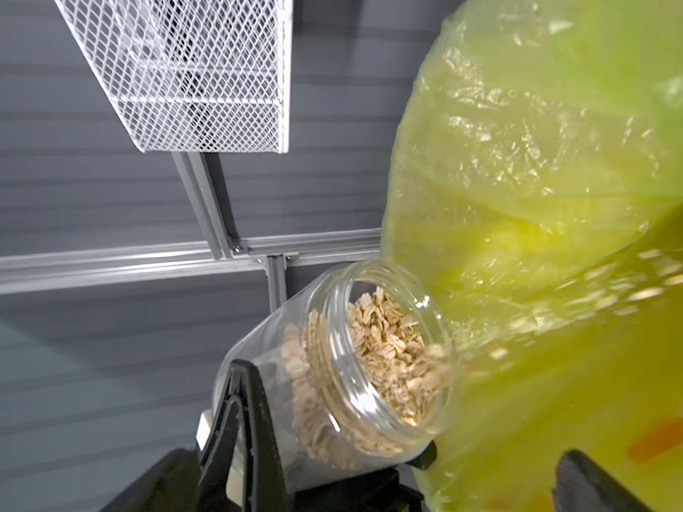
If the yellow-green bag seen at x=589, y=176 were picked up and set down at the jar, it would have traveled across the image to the left.
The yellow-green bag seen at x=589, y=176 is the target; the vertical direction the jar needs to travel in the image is up.
